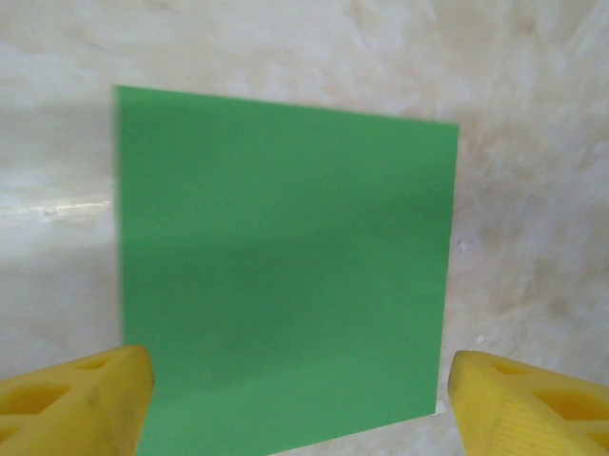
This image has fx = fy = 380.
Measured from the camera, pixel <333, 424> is 22.8 centimeters away.
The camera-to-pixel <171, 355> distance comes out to 18.6 centimeters.
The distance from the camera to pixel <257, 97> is 18.6 centimeters.
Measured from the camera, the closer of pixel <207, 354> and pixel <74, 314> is pixel <74, 314>.
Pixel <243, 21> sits 17.9 centimeters from the camera.
